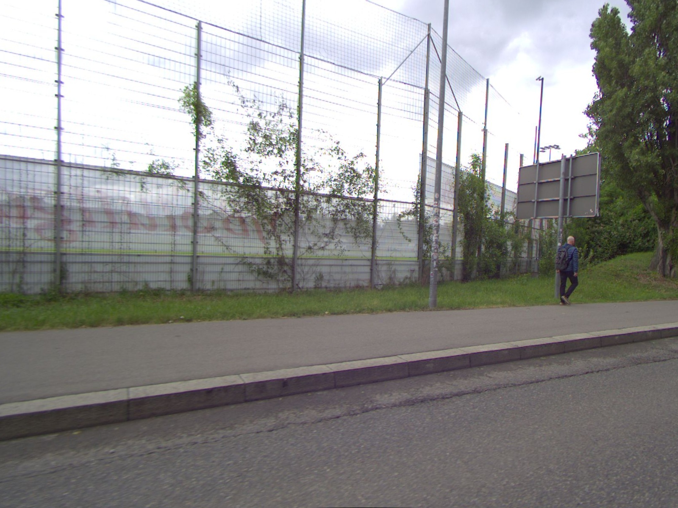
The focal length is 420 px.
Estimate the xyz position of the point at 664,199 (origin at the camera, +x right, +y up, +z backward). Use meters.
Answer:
(14.07, 2.27, -17.12)

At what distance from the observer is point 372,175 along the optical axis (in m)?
11.9

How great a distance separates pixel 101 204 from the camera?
8.99 meters

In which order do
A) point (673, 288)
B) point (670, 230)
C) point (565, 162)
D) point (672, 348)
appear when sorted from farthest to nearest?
point (670, 230)
point (673, 288)
point (565, 162)
point (672, 348)

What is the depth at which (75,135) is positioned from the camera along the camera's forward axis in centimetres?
864

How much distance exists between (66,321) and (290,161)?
20.3 ft

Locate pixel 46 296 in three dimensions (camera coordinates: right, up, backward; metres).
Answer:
(-5.65, -0.79, -8.52)

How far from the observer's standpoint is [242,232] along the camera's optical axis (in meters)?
10.5

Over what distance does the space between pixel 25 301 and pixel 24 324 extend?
2.44 meters

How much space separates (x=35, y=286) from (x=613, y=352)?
10.5m

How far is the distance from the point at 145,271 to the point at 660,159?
20825 millimetres

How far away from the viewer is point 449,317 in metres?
7.97

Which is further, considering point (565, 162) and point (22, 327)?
point (565, 162)

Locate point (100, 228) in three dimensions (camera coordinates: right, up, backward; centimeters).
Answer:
(-489, 51, -898)

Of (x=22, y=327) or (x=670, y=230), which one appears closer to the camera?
(x=22, y=327)

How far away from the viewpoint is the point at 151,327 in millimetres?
6375

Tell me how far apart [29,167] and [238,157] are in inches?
160

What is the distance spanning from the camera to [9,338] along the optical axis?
5530 millimetres

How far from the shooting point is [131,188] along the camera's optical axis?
9.30 metres

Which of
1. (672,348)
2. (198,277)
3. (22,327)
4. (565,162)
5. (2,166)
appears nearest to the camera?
(22,327)

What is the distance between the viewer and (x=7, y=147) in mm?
8195

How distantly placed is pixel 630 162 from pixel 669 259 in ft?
17.5

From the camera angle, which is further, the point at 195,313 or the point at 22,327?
the point at 195,313
